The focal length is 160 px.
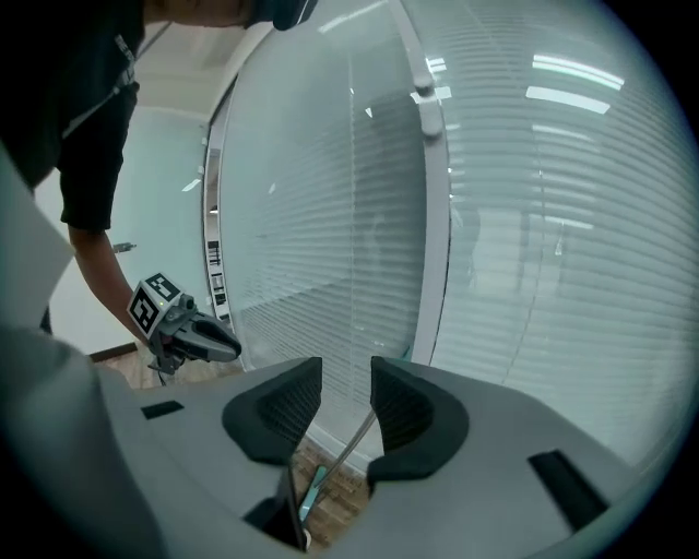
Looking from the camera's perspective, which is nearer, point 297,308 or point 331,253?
point 331,253

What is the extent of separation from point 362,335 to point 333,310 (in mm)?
95

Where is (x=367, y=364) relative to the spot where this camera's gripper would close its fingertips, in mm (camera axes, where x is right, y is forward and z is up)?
(55, 279, -169)

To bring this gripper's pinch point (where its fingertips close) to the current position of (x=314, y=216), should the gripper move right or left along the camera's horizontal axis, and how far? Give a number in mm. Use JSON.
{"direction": "left", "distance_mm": 79}

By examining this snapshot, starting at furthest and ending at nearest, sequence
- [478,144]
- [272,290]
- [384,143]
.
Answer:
[272,290], [384,143], [478,144]

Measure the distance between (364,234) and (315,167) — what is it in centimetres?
22.0

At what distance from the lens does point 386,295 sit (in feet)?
1.05

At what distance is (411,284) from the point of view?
286 mm

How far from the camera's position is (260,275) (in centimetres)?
60.9

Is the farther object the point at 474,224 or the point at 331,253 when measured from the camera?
the point at 331,253

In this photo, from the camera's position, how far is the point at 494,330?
0.681 feet

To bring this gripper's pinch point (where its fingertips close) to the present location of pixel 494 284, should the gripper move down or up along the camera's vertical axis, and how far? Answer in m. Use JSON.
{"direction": "up", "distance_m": 0.041}

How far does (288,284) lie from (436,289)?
421 millimetres

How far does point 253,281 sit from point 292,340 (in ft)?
1.01

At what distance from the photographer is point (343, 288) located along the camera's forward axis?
38.0 centimetres

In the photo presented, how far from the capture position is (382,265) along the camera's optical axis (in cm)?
31.2

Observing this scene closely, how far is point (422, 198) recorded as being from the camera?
0.24 meters

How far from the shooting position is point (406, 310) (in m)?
0.30

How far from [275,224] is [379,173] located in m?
0.36

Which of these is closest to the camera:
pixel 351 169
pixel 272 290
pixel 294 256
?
pixel 351 169

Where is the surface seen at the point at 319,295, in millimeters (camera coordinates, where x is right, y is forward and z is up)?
(-78, 433, -51)

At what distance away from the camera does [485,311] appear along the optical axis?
21.3 cm

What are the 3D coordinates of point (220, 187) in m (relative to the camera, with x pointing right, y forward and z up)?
(-0.799, 0.797, 0.555)

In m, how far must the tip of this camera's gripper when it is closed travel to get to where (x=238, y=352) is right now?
0.22

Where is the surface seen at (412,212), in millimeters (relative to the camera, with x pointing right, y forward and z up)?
(108, 259, 108)

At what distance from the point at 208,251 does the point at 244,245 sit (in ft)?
4.62

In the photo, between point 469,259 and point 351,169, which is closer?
point 469,259
